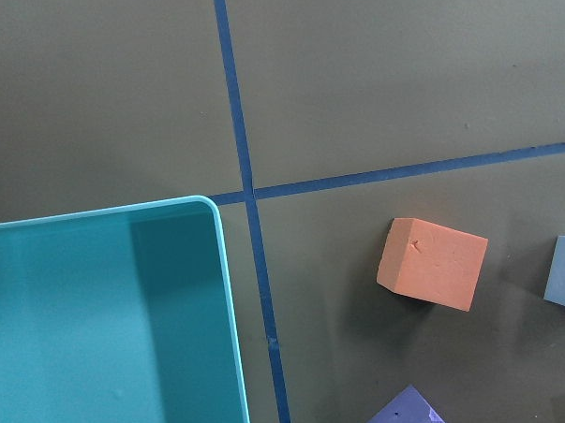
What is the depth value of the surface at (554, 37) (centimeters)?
40.7 cm, roughly.
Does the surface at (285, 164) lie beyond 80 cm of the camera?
nope
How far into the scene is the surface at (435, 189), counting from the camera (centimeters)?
Depth: 40.0 cm.
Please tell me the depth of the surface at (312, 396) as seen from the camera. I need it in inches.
Around 15.5 in.
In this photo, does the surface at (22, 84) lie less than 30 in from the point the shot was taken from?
yep
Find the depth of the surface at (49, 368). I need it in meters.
Roughly 0.379 m from the viewpoint.
